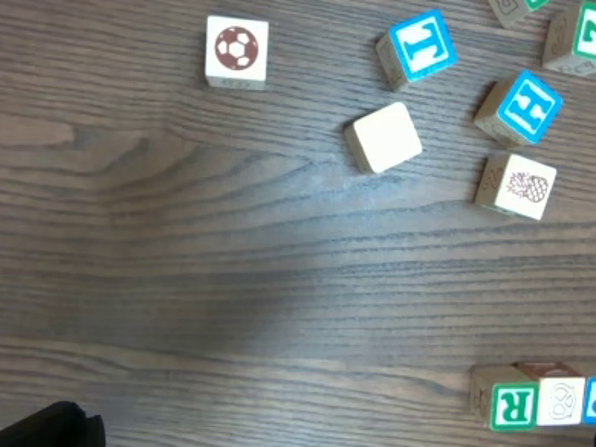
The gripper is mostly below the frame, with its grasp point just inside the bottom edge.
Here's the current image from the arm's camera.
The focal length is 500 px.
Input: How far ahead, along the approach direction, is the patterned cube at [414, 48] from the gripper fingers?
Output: 0.213 metres
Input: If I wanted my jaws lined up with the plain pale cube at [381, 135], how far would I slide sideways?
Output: right: 0.027 metres
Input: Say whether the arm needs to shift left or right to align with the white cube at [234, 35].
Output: left
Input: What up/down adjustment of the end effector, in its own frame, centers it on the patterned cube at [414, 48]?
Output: up: 0.057 metres
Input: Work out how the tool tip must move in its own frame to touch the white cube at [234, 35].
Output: left: 0.048 metres, then up: 0.063 metres, then forward: 0.201 metres
